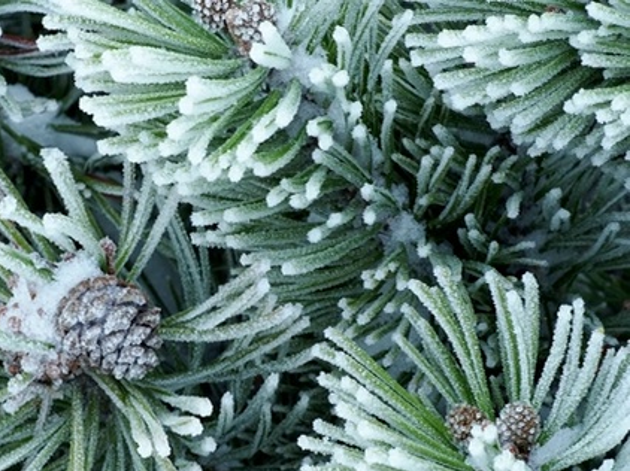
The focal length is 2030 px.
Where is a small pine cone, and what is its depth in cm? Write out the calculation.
Location: (108, 328)
Opposite edges: (66, 295), (157, 362)
Size in pixels = √((157 - 66)² + (362 - 295)²) = 113 px
True size ≈ 3.0 cm
Depth = focal length × true size / size in pixels = 2030 × 3.0 / 113 = 53.9 cm
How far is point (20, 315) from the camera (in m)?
0.545
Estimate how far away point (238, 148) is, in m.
0.510
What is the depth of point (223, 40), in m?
0.539
